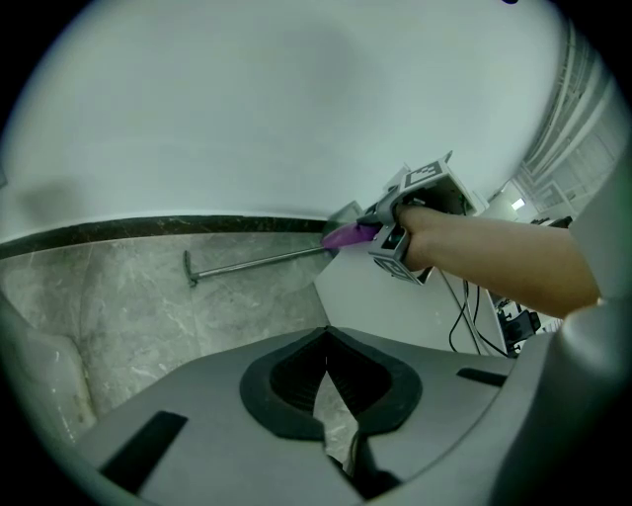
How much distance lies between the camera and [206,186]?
0.363 m

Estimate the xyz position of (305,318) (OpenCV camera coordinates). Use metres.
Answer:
(-0.061, 0.246, 0.530)

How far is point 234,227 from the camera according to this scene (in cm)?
54.6

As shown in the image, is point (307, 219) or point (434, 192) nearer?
point (434, 192)

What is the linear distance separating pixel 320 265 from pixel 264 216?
1.107ft

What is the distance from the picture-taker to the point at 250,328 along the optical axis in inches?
16.36

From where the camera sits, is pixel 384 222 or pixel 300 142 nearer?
pixel 384 222

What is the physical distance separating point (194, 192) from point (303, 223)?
0.474 m

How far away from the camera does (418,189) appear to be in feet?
0.521

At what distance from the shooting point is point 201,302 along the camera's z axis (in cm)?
37.7

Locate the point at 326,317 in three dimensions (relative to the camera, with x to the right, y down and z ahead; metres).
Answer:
(0.018, 0.262, 0.576)

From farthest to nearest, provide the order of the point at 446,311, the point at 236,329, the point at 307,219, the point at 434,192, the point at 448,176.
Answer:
the point at 307,219 → the point at 236,329 → the point at 446,311 → the point at 434,192 → the point at 448,176

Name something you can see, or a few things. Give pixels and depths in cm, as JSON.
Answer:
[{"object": "cloth", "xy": [343, 235], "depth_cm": 33.9}]

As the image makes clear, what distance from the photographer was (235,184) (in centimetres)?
40.7

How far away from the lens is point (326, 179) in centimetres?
54.3

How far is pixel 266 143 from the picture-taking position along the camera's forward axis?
1.130 ft

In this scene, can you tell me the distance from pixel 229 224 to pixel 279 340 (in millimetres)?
571

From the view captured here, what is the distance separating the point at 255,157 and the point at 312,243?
0.489m
